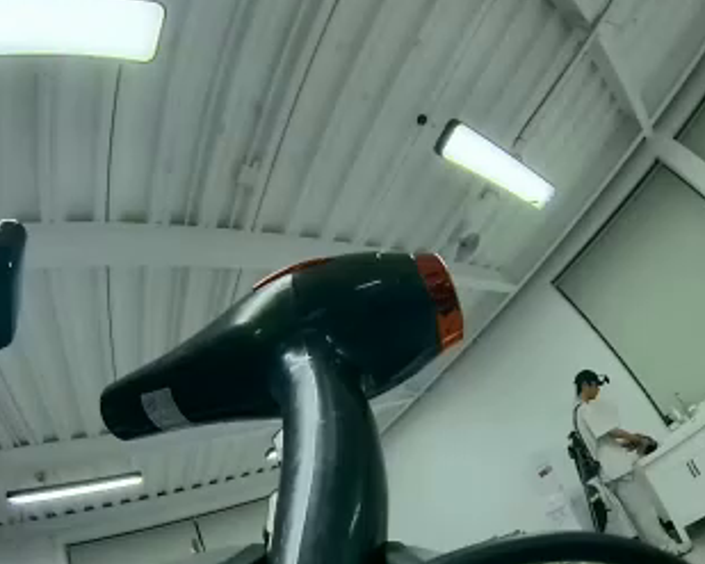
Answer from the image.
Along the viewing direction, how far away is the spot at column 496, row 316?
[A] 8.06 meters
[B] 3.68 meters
[B] 3.68 meters
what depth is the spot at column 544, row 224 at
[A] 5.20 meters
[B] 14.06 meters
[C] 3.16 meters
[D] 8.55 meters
[C] 3.16 meters
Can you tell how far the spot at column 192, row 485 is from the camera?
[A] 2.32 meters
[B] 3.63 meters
[B] 3.63 meters
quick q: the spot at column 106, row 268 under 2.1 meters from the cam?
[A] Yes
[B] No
[A] Yes
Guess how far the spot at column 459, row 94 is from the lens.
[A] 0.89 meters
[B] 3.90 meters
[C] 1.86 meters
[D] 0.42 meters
[C] 1.86 meters
